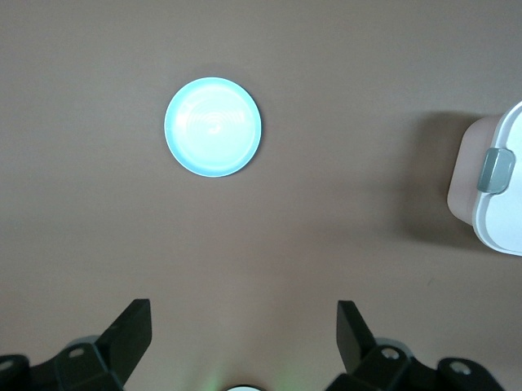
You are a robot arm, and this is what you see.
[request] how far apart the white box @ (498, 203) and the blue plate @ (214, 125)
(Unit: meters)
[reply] 0.485 meters
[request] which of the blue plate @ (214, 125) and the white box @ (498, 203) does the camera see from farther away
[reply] the blue plate
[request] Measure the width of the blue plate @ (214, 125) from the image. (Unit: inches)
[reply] 7.3 inches
